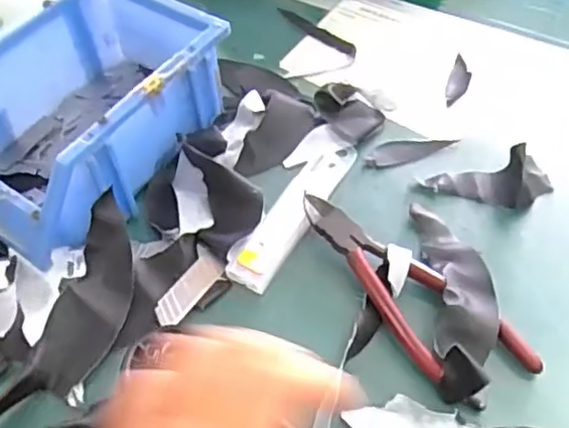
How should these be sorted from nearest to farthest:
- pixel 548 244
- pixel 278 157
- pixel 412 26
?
pixel 548 244 < pixel 278 157 < pixel 412 26

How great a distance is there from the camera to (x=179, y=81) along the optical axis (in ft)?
1.301

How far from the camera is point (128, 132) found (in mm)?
369

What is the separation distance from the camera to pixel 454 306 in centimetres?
34.3

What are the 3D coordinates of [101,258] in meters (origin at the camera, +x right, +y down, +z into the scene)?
(-0.106, 0.026, 0.368)

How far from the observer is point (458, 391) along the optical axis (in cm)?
31.8

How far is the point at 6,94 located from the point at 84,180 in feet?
0.396

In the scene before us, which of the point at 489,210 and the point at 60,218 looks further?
the point at 489,210

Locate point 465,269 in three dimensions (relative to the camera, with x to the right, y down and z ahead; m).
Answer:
(0.103, 0.032, 0.361)

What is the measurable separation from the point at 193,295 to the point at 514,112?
257 mm

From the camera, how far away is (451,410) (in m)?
0.325

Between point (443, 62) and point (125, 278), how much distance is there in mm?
285

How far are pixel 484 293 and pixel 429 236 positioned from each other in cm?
5.6

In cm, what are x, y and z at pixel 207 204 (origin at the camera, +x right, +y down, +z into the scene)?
(-4.9, -0.6, 41.1)

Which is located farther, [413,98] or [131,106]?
[413,98]

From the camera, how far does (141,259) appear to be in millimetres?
376

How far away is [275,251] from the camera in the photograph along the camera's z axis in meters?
0.375

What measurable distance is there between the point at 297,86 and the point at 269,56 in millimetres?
39

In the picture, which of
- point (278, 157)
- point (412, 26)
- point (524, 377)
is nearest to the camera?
point (524, 377)

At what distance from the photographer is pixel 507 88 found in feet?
1.507

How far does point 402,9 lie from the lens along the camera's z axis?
542mm

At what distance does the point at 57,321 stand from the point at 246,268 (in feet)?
0.352

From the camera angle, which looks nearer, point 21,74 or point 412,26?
point 21,74
